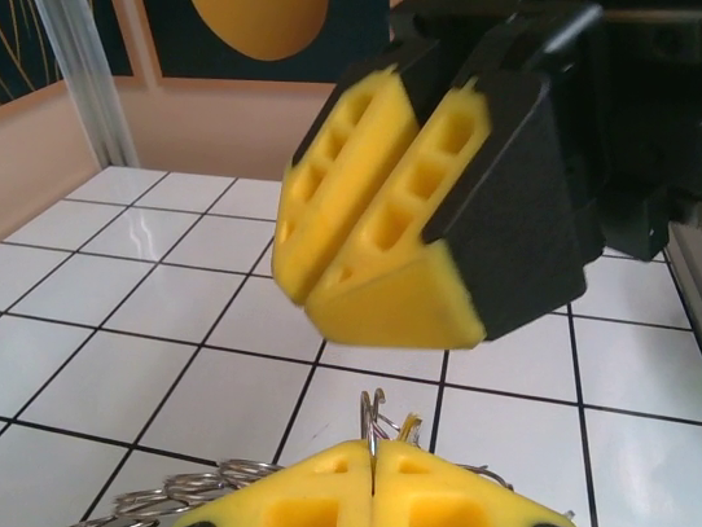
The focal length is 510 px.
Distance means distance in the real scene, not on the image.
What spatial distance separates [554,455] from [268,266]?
12.64 inches

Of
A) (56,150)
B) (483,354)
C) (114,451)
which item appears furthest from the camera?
(56,150)

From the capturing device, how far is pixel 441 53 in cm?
13.6

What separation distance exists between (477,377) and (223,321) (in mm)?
221

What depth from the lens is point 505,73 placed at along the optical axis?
105mm

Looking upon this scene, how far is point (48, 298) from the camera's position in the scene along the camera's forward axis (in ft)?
1.60

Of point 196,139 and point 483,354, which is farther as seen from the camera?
point 196,139

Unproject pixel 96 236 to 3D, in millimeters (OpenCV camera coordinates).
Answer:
(-283, -30, 577)

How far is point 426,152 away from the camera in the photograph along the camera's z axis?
11.1 centimetres

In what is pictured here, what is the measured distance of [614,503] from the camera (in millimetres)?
300

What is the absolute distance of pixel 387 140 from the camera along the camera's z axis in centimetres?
13.3

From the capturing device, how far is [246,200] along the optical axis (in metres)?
0.63

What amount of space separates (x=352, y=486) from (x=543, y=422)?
317mm

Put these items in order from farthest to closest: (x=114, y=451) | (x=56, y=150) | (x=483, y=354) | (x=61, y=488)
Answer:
1. (x=56, y=150)
2. (x=483, y=354)
3. (x=114, y=451)
4. (x=61, y=488)

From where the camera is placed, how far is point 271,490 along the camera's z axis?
7.2 cm

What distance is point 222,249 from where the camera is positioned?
0.55 m

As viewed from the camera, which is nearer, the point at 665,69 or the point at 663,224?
the point at 665,69

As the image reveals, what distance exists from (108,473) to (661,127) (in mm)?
361

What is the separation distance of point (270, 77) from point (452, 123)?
1.952 ft

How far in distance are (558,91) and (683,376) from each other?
1.181 feet

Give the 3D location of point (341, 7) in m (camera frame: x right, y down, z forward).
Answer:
(-0.011, -0.290, 0.587)

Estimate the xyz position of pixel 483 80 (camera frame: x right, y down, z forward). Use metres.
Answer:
(0.028, -0.039, 0.109)

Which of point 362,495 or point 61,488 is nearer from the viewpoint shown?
point 362,495
